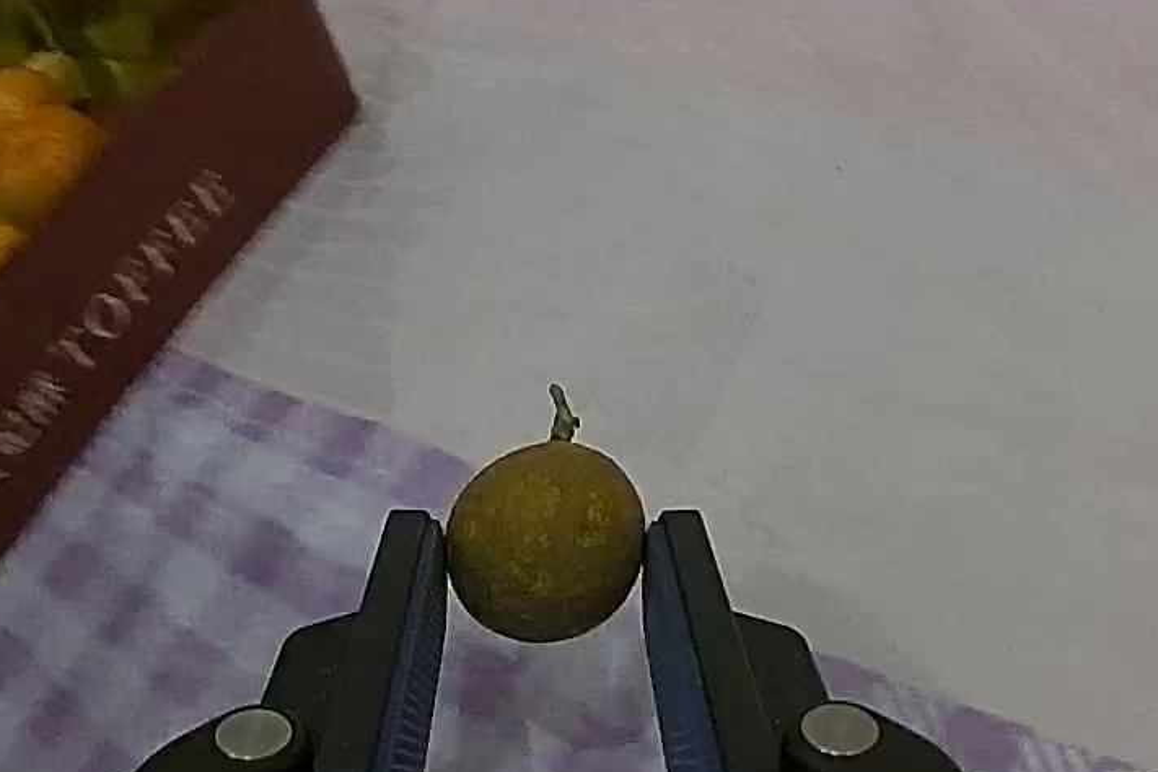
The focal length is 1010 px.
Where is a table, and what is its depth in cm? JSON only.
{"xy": [955, 189], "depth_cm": 20.6}
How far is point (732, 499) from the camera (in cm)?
17.0
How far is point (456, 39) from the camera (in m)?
0.291
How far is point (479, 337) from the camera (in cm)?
20.8
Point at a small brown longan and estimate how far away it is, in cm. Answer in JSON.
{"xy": [548, 546], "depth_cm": 11.3}
